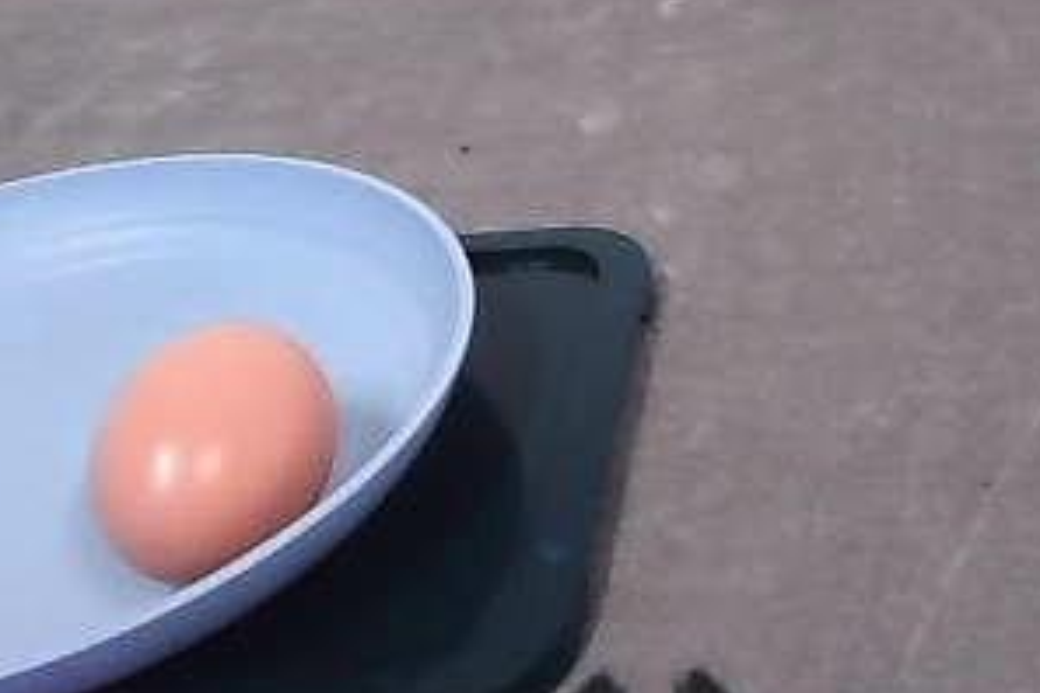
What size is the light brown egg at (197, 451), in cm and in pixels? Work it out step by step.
Actual size ≈ 4.8 cm
Edges: (98, 513), (321, 374)
Apparent size = √((321 - 98)² + (513 - 374)²) = 263 px
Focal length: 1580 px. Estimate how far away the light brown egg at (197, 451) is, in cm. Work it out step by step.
Depth = focal length × actual size / apparent size = 1580 × 4.8 / 263 = 28.8 cm
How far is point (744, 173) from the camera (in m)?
0.43
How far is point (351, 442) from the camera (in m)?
0.34
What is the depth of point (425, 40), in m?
0.54
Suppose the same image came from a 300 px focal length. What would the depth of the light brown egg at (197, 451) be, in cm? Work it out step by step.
Depth = focal length × actual size / apparent size = 300 × 4.8 / 263 = 5.5 cm
